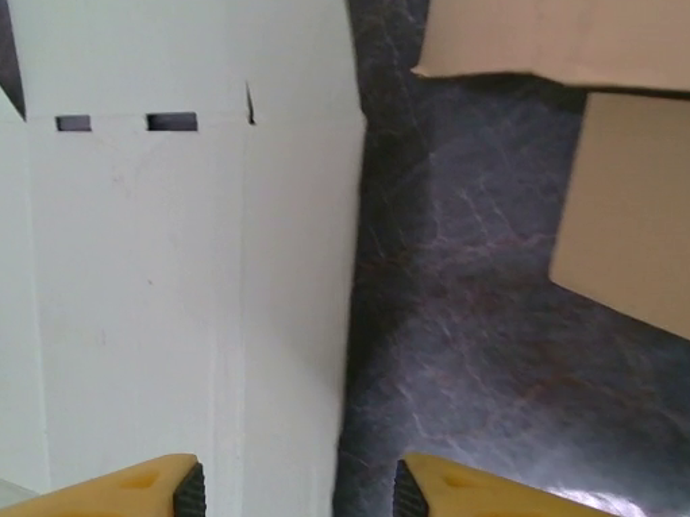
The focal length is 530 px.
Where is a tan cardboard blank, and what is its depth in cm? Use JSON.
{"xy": [640, 234], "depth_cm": 8.9}
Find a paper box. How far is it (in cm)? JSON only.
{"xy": [107, 281], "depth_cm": 17.1}
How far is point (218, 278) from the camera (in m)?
0.14
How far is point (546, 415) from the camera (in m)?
0.10
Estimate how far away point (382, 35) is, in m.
0.11
